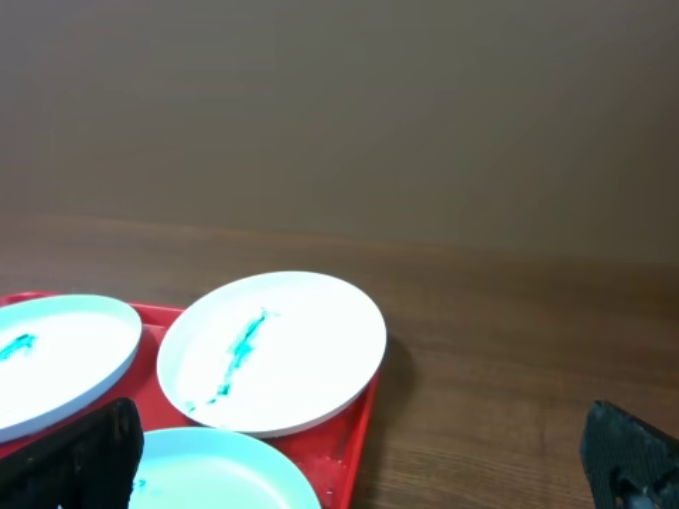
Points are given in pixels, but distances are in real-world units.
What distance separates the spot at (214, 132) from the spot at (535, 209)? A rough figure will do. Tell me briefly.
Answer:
My estimate is 0.44 meters.
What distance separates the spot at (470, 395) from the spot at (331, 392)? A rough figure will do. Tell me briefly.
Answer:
My estimate is 0.11 meters.
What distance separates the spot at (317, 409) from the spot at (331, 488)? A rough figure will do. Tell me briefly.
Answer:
My estimate is 0.06 meters.
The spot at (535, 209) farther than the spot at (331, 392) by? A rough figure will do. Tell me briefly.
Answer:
About 0.23 meters.
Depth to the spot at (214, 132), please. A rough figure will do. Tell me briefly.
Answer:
Looks like 0.63 meters.
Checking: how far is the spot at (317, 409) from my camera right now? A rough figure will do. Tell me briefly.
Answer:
It's roughly 0.33 meters from the lens.
